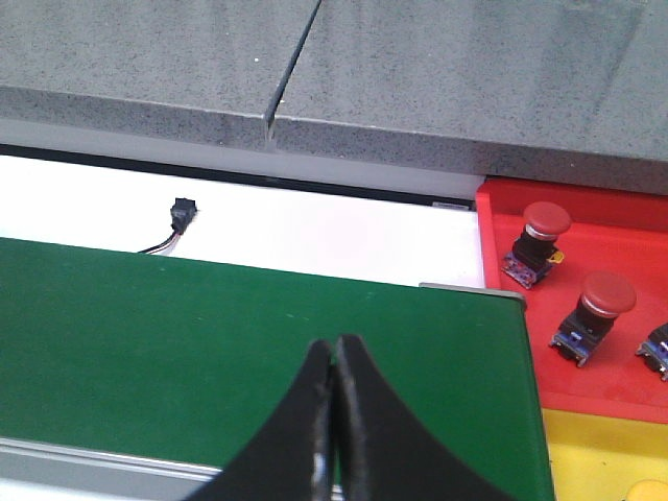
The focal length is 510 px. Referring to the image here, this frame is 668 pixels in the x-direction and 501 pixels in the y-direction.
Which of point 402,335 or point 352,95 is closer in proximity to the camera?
point 402,335

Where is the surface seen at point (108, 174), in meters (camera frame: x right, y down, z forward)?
(-0.244, -0.070, 0.567)

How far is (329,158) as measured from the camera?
0.519m

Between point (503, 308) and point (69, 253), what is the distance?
325mm

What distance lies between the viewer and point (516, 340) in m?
0.355

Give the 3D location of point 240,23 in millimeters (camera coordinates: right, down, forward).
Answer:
(-110, -264, 634)

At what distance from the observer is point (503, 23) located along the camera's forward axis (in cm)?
66.6

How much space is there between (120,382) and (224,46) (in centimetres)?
40.7

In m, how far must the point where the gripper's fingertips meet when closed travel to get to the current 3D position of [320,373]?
0.022

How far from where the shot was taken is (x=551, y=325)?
1.461 feet

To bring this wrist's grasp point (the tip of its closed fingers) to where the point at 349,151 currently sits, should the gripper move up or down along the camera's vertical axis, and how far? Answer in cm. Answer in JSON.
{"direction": "up", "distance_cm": 11.8}

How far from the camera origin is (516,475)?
0.293 meters

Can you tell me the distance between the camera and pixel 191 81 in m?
0.528

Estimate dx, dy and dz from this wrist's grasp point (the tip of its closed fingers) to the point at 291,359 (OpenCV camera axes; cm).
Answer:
(-2.9, 4.8, 22.2)

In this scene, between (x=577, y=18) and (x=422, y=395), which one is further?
(x=577, y=18)

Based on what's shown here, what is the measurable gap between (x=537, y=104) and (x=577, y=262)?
0.163m

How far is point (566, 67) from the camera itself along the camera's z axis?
23.10 inches

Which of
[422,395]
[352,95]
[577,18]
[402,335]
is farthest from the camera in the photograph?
[577,18]

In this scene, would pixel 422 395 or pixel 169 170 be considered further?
pixel 169 170

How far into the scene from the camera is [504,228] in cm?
52.7

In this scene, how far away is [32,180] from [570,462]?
56.8 centimetres

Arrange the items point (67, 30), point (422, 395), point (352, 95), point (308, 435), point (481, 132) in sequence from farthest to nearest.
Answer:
point (67, 30) > point (352, 95) > point (481, 132) > point (422, 395) > point (308, 435)

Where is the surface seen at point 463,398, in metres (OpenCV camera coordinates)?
(0.084, 0.100, 0.324)

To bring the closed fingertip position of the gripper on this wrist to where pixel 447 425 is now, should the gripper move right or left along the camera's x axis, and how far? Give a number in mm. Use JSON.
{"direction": "right", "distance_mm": 67}

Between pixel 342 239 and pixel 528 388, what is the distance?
9.24 inches

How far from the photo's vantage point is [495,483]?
28.9cm

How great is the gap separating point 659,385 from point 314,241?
0.313 meters
